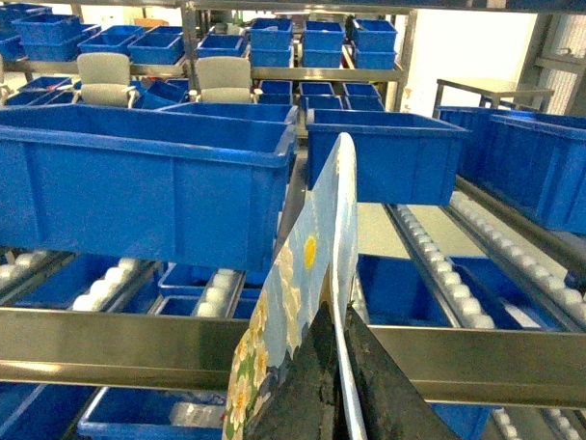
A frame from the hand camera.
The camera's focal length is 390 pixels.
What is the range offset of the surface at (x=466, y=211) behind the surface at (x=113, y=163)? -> 35.0 cm
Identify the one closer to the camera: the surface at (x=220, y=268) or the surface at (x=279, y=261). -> the surface at (x=279, y=261)
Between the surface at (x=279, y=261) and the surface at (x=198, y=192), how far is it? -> 34.5 cm
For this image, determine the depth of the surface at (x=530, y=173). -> 69.2 cm
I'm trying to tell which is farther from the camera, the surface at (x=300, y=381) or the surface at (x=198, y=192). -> the surface at (x=198, y=192)
